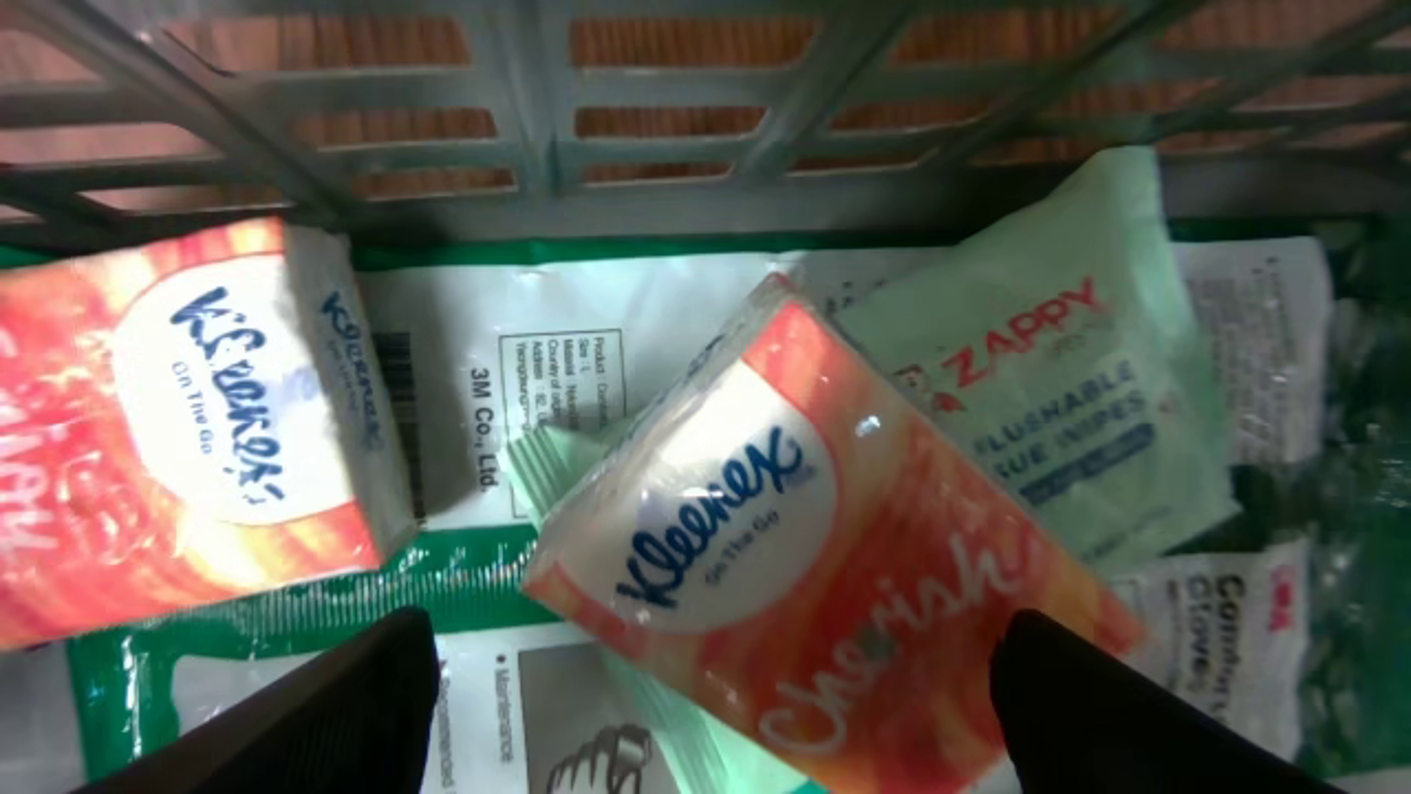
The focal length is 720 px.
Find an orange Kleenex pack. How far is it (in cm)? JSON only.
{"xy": [819, 552], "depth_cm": 9.2}
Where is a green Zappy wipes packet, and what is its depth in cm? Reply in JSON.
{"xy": [1048, 378], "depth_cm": 12.9}
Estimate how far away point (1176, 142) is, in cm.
13.2
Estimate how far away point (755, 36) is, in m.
0.075
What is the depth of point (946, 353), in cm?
12.8
